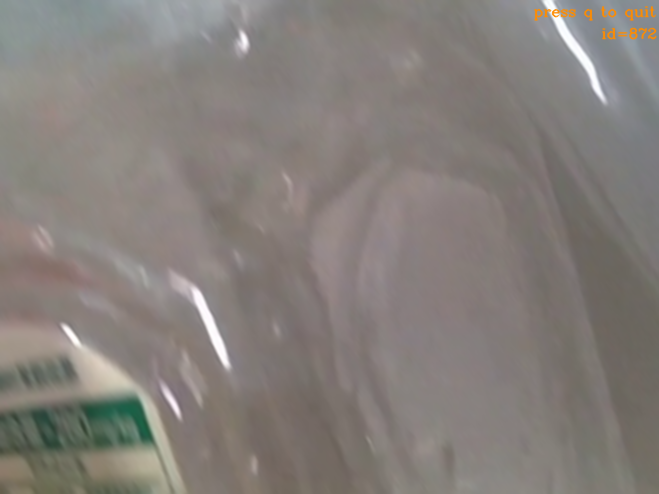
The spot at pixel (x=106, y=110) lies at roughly 0.120 m from the camera.
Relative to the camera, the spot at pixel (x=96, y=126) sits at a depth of 0.120 m.
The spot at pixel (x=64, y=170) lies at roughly 0.120 m from the camera.
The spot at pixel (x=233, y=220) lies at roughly 0.119 m from the camera.
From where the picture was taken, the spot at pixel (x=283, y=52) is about 0.119 m away.
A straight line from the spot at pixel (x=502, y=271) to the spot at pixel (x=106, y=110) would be 0.065 m long.
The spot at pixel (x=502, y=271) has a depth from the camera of 0.121 m.
